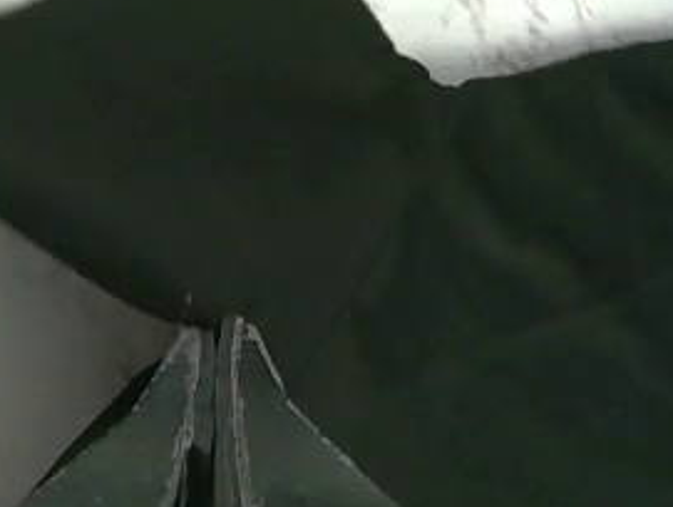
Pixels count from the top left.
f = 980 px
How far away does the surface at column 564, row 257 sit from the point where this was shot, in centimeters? Approx. 36.4 cm.
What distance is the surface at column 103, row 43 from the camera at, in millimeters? Approx. 240 mm.
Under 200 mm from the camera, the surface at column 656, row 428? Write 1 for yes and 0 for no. 0
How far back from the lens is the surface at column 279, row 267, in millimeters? Approx. 281 mm.
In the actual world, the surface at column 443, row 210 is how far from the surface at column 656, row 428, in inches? Approx. 6.0 in.
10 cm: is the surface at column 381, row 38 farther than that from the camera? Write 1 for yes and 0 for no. 1
